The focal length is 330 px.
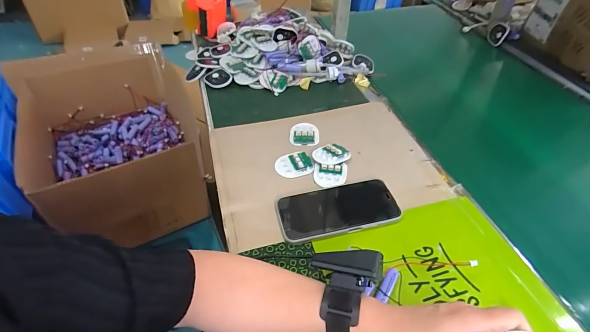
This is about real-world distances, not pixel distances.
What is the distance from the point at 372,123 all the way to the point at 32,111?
76.1 cm

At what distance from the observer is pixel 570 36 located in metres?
0.724

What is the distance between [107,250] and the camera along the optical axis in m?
0.280

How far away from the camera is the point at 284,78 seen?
26.70 inches

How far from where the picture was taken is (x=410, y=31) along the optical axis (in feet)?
3.399

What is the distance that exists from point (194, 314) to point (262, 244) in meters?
0.118

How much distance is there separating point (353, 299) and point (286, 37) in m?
0.606

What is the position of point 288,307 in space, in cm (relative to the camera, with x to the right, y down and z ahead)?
(-0.6, 13.2, 30.6)

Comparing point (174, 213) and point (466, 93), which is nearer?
point (174, 213)

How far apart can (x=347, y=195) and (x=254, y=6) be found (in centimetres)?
68.3

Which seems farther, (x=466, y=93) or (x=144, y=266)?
(x=466, y=93)

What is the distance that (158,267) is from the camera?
31.7cm

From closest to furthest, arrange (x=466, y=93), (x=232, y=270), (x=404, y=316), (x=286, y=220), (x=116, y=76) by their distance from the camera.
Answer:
(x=404, y=316), (x=232, y=270), (x=286, y=220), (x=116, y=76), (x=466, y=93)

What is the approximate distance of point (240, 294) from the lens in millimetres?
319

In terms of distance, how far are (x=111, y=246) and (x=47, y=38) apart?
2.704m

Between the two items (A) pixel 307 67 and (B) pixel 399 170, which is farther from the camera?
(A) pixel 307 67

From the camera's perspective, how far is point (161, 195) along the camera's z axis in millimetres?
654

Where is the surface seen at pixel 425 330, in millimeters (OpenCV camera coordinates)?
(106, 134, 266)

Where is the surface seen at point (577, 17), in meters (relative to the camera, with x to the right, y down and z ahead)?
(0.603, -0.317, 0.698)

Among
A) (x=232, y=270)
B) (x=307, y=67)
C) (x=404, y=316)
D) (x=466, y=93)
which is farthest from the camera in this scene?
(x=466, y=93)

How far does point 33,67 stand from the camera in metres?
0.736

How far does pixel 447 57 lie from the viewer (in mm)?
1029

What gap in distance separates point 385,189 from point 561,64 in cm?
64.4
